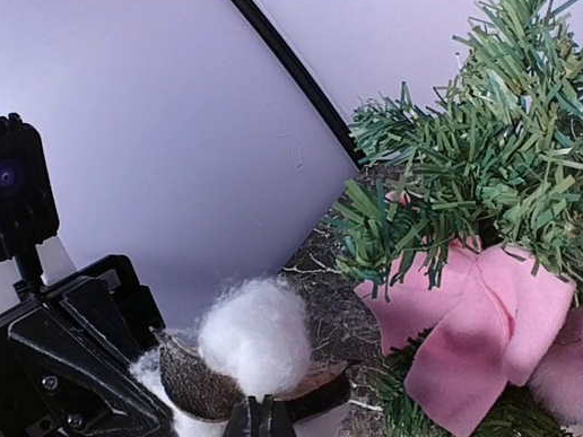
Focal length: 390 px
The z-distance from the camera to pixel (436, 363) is 138 mm.
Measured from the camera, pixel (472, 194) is 124 mm away.
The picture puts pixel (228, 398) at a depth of 93 mm.
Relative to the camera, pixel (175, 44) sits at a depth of 739 mm.
